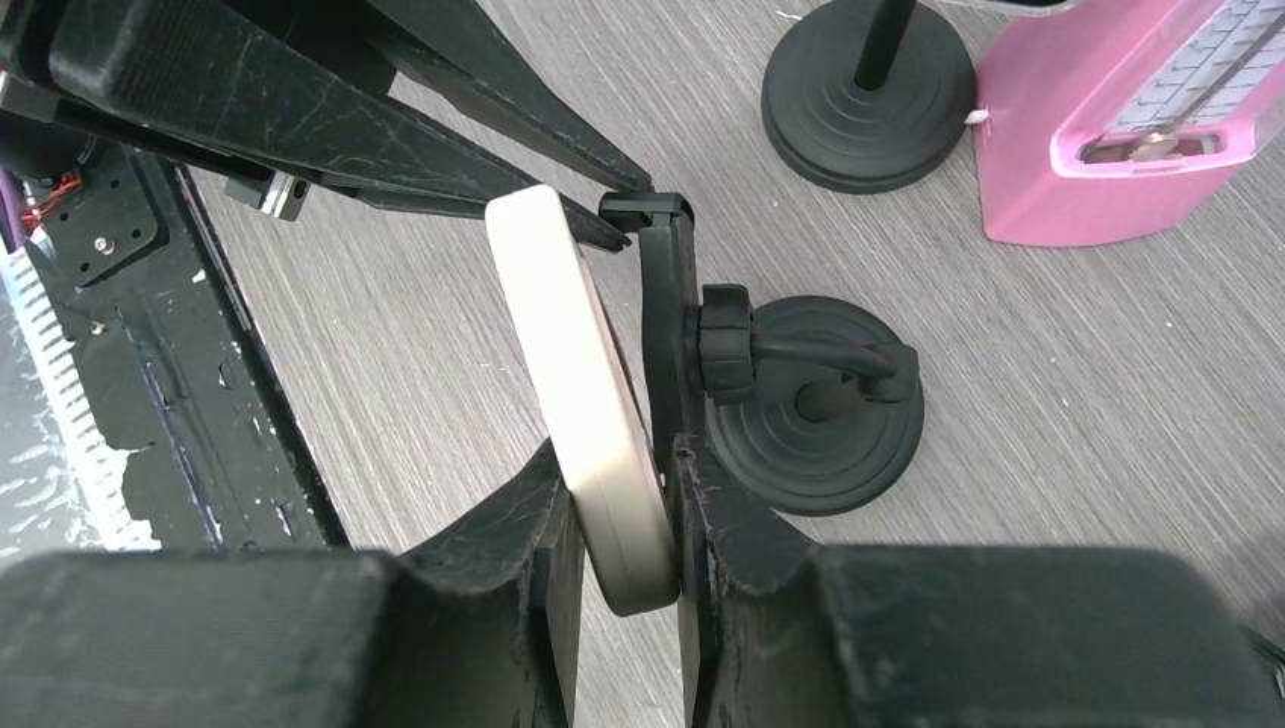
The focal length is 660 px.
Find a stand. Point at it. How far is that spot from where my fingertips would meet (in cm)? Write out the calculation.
Where the fingertips would meet: pixel (632, 440), depth ~ 14.9 cm
Stand: pixel (867, 79), depth ~ 33.9 cm
Ahead = object depth - fingertip depth = 33.9 - 14.9 = 19.0 cm
Right of the fingertips ~ 11.8 cm
Down from the fingertips ~ -16.6 cm
Straight-line distance = sqrt(ahead**2 + right**2 + down**2) = sqrt(19.0**2 + 11.8**2 + (-16.6)**2) = 27.9 cm
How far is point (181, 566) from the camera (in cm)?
3.4
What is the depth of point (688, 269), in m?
0.182
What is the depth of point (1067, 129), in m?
0.275
